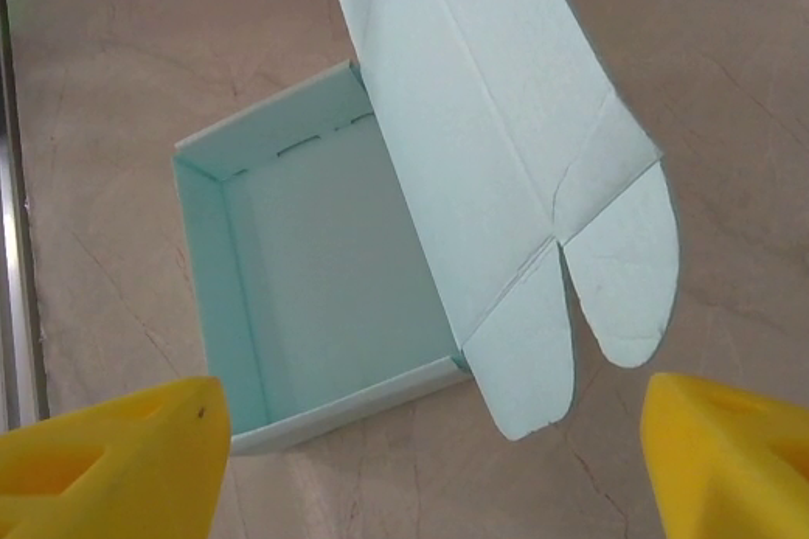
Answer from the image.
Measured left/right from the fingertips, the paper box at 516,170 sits 23 mm to the right.
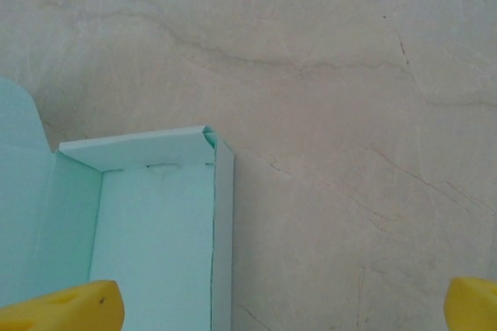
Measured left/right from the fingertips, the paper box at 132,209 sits 101 mm to the left.
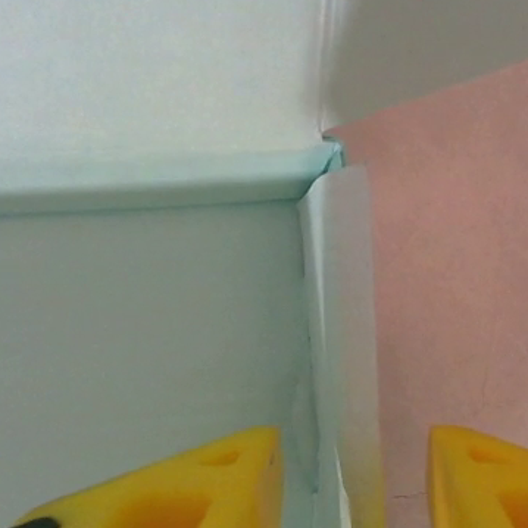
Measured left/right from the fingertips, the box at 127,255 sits 46 mm to the left.
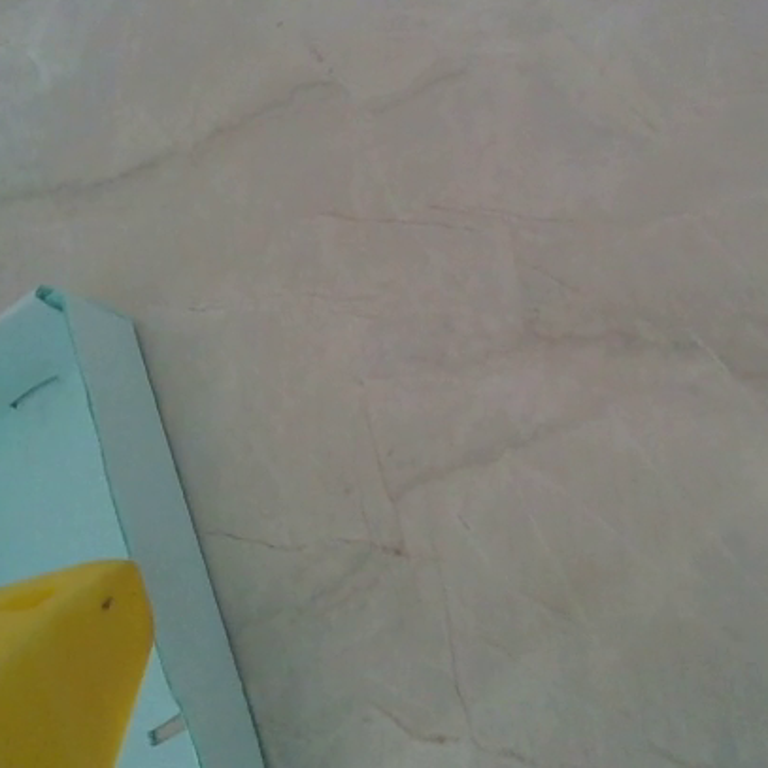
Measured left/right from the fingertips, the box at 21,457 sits 182 mm to the left.
